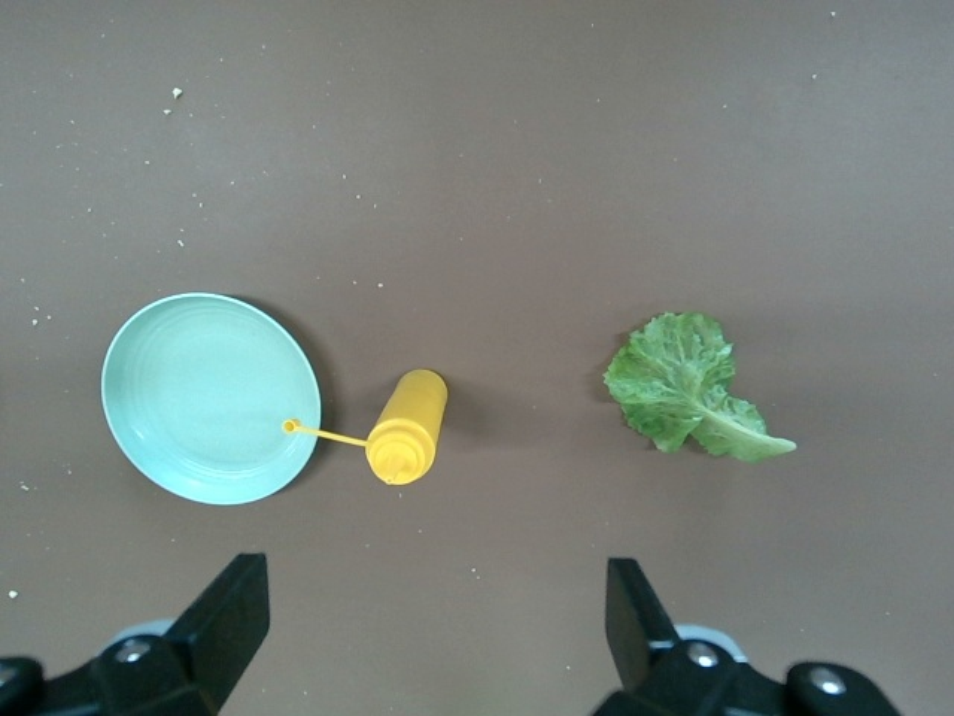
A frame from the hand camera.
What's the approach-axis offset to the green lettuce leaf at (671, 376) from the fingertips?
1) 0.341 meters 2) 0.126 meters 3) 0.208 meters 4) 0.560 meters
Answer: 1)
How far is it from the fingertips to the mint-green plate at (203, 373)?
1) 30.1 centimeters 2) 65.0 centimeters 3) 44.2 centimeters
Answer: 3)
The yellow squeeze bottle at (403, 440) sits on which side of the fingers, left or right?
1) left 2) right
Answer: 1)
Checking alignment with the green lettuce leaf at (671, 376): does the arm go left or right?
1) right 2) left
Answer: 1)
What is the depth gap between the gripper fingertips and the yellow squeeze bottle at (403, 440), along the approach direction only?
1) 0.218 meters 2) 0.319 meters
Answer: 1)
